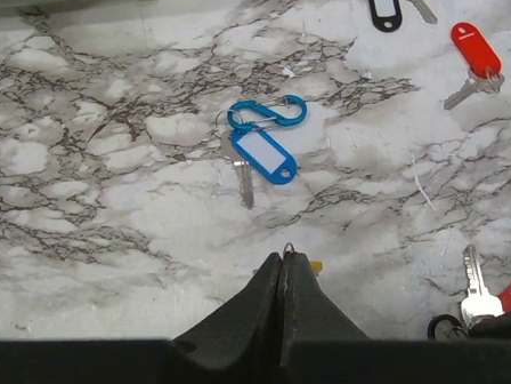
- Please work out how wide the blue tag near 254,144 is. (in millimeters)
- approximately 22 mm
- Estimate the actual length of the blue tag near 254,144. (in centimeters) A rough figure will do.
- approximately 4 cm
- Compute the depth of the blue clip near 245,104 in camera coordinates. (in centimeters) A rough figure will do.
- approximately 29 cm
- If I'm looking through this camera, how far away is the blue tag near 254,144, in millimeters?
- approximately 284 mm
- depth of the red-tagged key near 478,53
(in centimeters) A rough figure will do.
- approximately 32 cm
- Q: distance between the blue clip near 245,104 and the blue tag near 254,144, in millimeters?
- approximately 27 mm
